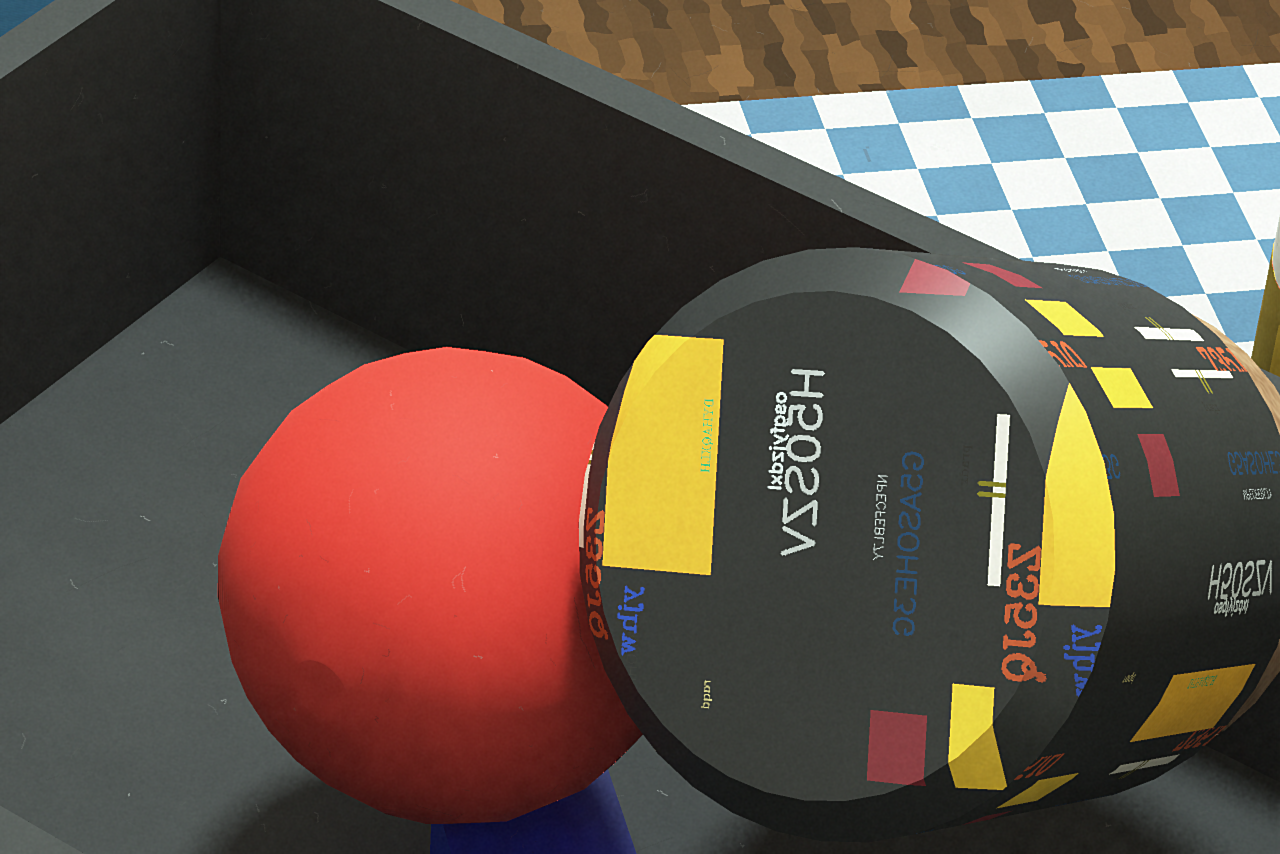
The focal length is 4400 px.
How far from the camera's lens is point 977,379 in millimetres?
577

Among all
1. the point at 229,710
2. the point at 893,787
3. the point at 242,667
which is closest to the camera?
the point at 893,787

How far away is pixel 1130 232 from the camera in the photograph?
0.834 m

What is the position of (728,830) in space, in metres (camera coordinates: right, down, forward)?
(0.014, 0.064, 0.701)

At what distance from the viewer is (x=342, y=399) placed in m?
0.636

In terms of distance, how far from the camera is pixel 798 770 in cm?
58.9

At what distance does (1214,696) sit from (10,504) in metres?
0.228

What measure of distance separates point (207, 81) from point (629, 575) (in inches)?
8.17

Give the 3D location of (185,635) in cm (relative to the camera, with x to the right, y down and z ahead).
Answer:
(-7.5, 3.4, 72.8)

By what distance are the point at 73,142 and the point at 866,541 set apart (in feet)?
0.711

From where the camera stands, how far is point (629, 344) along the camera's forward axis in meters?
0.754

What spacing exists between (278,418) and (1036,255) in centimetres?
15.1

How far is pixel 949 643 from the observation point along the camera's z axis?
1.898ft

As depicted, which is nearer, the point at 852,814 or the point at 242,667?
the point at 852,814

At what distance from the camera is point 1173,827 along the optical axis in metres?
0.708

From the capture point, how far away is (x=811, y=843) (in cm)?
70.0

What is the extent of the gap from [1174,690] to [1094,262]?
0.228 metres

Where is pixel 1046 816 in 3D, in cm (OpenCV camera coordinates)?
(6.5, 6.3, 70.8)

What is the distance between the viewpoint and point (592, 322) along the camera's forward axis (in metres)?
0.757

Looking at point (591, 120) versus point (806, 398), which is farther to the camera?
point (591, 120)

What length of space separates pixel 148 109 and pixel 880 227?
139 mm

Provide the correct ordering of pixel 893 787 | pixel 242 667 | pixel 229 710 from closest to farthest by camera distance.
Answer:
pixel 893 787 < pixel 242 667 < pixel 229 710
